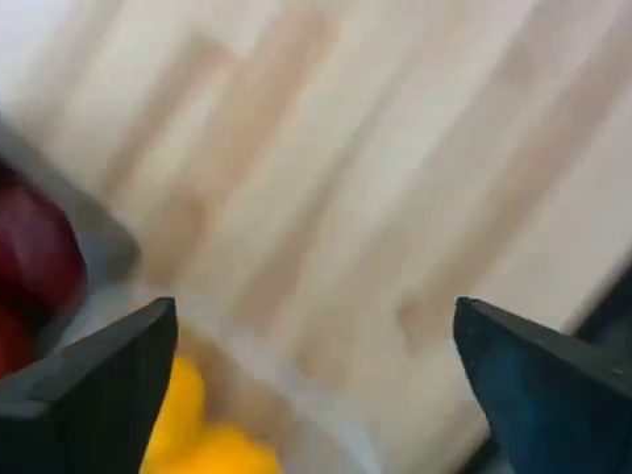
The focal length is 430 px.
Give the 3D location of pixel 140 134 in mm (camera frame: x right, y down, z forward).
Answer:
(-123, -71, 288)

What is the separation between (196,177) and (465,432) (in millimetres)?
262

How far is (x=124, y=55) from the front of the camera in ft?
0.920

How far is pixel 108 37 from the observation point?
279 mm

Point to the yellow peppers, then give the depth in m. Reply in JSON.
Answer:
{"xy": [199, 435], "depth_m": 0.252}

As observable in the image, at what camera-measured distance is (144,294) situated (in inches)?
11.94

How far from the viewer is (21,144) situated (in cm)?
29.1

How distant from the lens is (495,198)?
11.31 inches

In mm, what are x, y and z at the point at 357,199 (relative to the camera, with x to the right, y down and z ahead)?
(27, -25, 289)

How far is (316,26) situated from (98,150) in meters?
0.172

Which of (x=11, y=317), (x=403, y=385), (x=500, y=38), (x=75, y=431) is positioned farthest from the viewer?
(x=403, y=385)

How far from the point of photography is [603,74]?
0.905 feet

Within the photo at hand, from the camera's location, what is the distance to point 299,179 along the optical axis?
0.289 meters

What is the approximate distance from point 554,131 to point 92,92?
1.007ft

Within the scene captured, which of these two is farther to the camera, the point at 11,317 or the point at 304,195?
the point at 304,195

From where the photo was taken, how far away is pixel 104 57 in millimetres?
281

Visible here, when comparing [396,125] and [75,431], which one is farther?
[396,125]

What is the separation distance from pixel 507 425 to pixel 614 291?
0.836ft
